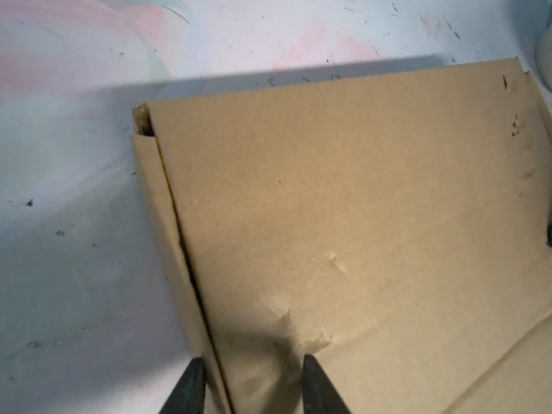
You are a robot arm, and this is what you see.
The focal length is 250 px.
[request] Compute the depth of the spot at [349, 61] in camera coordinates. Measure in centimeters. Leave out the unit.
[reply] 22.0
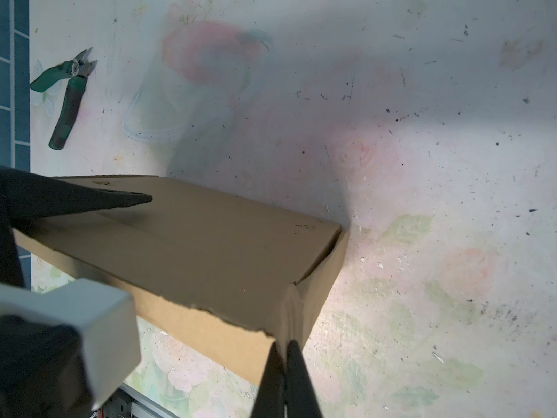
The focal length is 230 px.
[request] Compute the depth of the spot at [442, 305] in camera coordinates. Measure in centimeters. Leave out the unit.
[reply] 22.7
